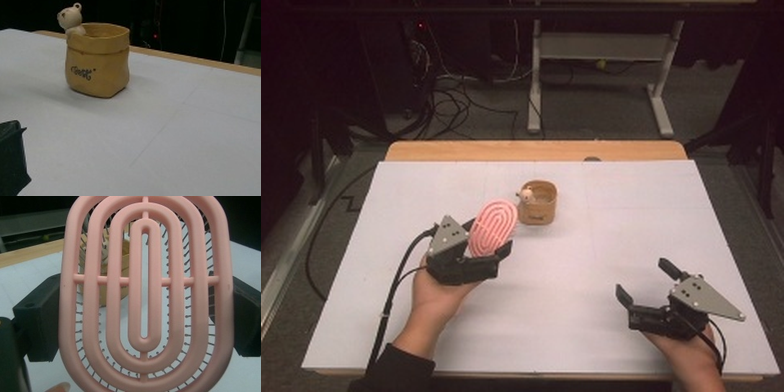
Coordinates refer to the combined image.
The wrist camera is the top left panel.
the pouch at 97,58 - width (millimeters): 77
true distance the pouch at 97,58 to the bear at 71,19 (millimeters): 53
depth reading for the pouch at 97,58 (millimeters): 293
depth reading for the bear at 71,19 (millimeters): 288
